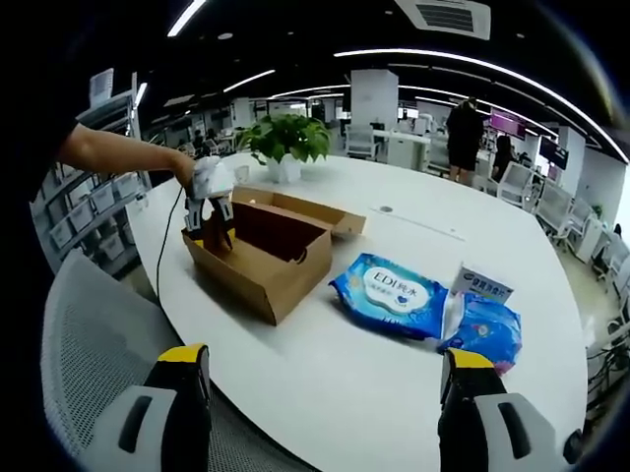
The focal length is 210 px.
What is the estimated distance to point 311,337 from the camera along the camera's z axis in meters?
0.284

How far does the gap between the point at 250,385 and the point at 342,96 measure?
6408mm

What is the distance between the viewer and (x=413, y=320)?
26.5 centimetres

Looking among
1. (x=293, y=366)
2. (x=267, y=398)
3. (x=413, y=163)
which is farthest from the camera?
(x=413, y=163)

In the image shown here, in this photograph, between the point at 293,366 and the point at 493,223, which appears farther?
the point at 493,223

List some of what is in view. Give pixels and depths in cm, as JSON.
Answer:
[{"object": "round white table", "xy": [394, 364], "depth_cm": 24.3}]

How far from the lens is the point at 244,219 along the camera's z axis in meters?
0.468

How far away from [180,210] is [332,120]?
19.097 feet

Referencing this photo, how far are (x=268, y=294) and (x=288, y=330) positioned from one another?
0.250 ft

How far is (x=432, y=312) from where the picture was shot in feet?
0.885

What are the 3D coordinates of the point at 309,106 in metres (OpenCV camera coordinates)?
(-0.444, -4.293, 5.012)

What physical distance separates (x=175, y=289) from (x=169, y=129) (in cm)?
660.8

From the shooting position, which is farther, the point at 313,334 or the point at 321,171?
the point at 321,171

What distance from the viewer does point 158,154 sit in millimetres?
273

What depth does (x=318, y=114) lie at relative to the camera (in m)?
5.123

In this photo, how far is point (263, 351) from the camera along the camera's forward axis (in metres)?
0.264

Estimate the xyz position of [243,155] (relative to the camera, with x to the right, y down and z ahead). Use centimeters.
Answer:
(-68.2, -81.6, 152.2)

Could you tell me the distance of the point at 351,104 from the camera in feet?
14.995
